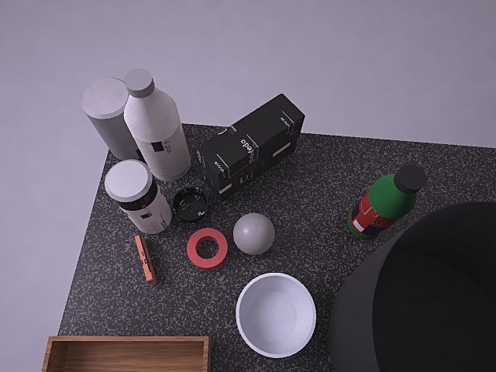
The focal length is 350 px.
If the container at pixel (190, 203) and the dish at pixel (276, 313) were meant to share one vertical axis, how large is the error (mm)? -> 188
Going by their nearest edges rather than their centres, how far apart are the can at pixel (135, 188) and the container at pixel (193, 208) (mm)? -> 5
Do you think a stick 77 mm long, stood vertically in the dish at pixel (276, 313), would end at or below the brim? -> No
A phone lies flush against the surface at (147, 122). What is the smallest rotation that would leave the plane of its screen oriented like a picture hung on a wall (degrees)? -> 27
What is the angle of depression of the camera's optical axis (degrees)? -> 66
